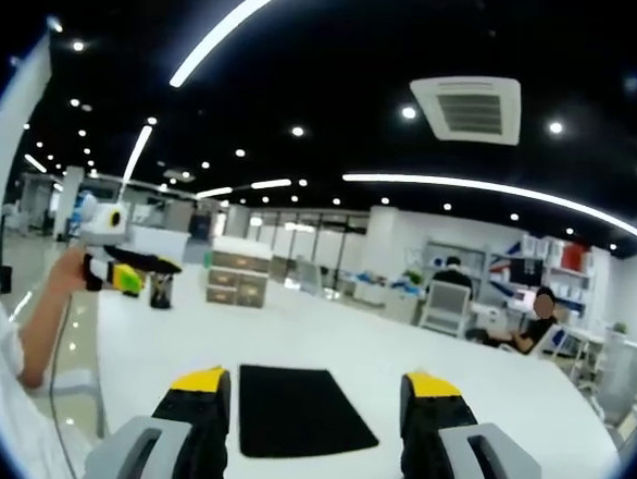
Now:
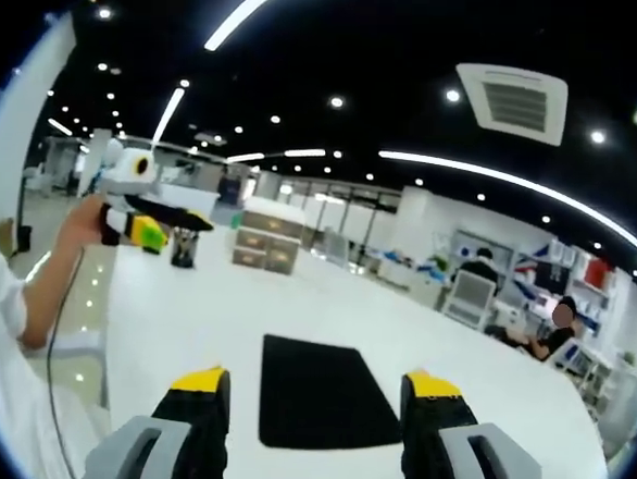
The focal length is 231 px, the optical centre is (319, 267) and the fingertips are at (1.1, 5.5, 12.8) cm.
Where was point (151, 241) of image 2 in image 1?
[130, 285]
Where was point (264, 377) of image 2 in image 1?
[241, 401]
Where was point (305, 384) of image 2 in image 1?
[280, 404]
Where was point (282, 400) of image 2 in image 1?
[259, 418]
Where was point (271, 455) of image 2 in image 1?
[254, 465]
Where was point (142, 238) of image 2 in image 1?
[122, 284]
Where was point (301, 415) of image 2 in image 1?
[278, 430]
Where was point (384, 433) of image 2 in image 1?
[357, 441]
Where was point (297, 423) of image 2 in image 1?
[275, 437]
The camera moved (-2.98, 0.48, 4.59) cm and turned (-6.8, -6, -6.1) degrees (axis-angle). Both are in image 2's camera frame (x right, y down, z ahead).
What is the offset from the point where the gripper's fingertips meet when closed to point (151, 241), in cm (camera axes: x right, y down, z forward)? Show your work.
Same point in image 1: (130, 285)
Lens distortion: too large to triangulate
Depth by eye ≈ 22.0 cm
Right of the camera ≈ -20.0 cm
Down from the camera ≈ -3.1 cm
From the fingertips = (right, down, depth) - fingertips = (-20.0, -3.1, 22.0) - (1.1, 5.5, 12.8) = (-21.1, -8.6, 9.2) cm
Between the fingers? no
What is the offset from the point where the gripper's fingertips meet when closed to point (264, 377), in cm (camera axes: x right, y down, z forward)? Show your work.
Same point in image 1: (241, 401)
Lens distortion: too large to triangulate
Depth by eye ≈ 30.7 cm
Right of the camera ≈ -8.1 cm
Down from the camera ≈ 16.2 cm
From the fingertips = (right, down, depth) - fingertips = (-8.1, 16.2, 30.7) - (1.1, 5.5, 12.8) = (-9.2, 10.7, 17.9) cm
Between the fingers? no
